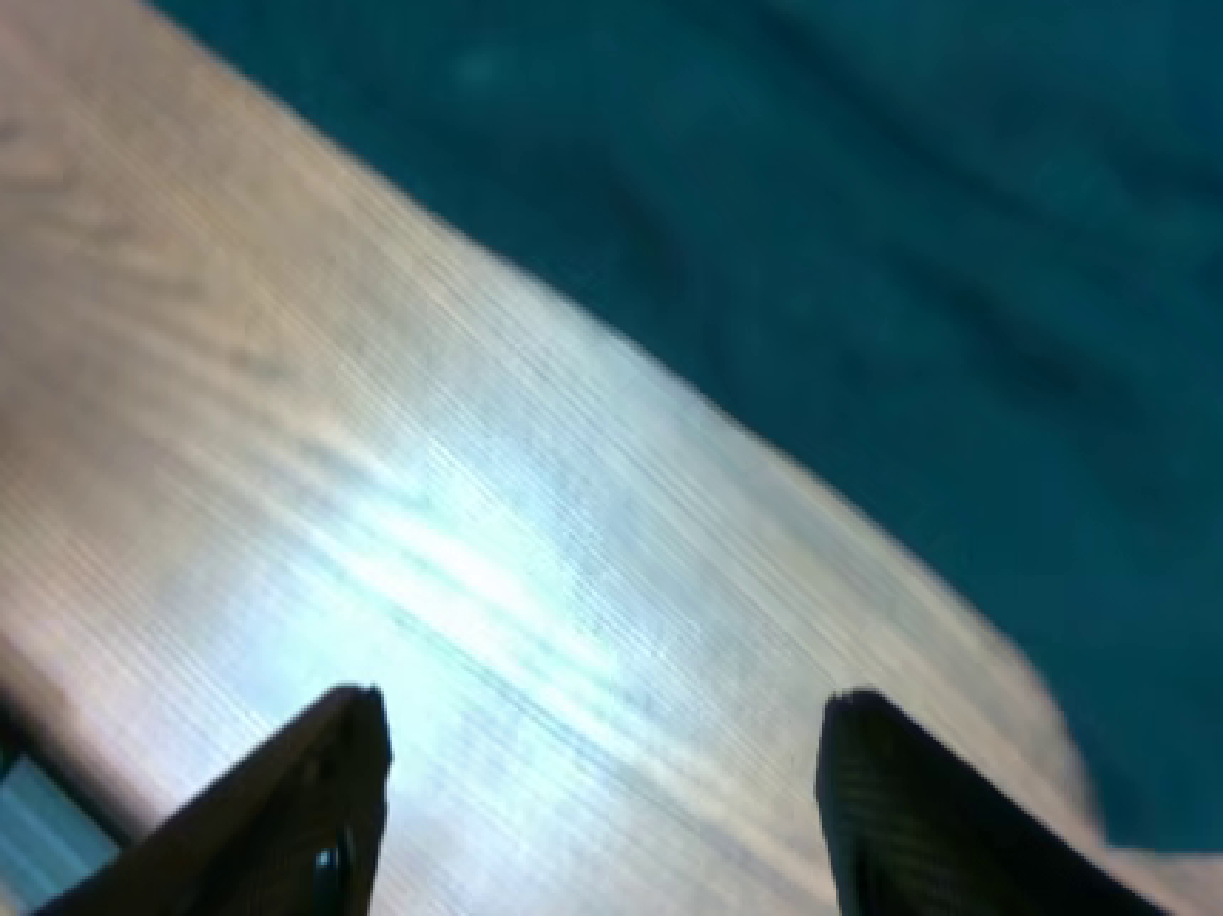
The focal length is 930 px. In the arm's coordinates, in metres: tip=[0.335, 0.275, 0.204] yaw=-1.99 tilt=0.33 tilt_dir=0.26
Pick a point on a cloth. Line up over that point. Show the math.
Cloth: at (1028, 189)
Going straight down, the gripper lands at: (742, 400)
Gap right in the picture ~ 0.081 m
Gap up in the picture ~ 0.067 m
Picture right, in the arm's axes = (cos(yaw), sin(yaw)) = (cos(-1.99), sin(-1.99)) = (-0.407, -0.913)
Picture up, in the arm's axes = (-sin(yaw), cos(yaw)) = (0.913, -0.407)
Move = gap right * picture right + gap up * picture up = 0.081 * (-0.407, -0.913) + 0.067 * (0.913, -0.407) = (0.028, -0.101) m
Goal = tip + move = (0.335, 0.275) + (0.028, -0.101) = (0.363, 0.174) m
Distance to move = sqrt(0.028**2 + (-0.101)**2) = 0.105 m
Already lined up (within 0.02 m)? 0.105 >= 0.02, so no
